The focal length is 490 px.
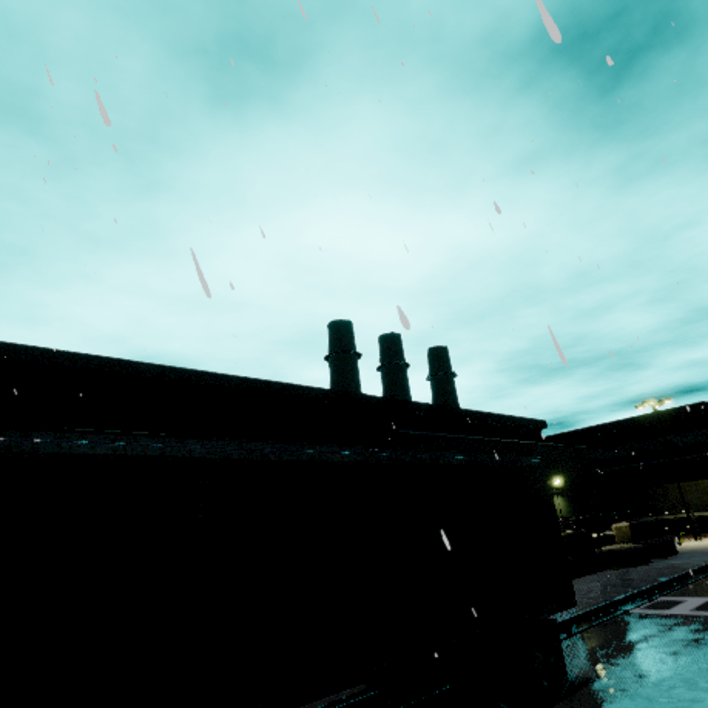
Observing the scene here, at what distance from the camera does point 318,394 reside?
28.2 m

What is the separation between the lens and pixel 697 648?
10357 mm

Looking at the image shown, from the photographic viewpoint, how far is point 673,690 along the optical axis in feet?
27.0

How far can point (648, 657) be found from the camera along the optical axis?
10.1 metres

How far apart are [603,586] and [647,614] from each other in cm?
431

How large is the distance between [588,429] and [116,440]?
5439 cm

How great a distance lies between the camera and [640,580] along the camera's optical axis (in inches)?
737

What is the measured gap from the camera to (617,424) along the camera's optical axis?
1951 inches

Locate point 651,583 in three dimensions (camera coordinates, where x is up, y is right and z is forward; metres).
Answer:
(-8.17, 10.58, 17.53)

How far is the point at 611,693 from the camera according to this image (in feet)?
27.5

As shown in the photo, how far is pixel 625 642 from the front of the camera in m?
11.5

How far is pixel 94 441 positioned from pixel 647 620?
48.6 feet

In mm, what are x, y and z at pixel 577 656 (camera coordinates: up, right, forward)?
(-6540, 4844, 10763)

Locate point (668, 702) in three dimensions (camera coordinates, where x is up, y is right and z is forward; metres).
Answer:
(-5.43, 4.91, 7.74)

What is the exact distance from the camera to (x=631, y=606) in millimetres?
15035
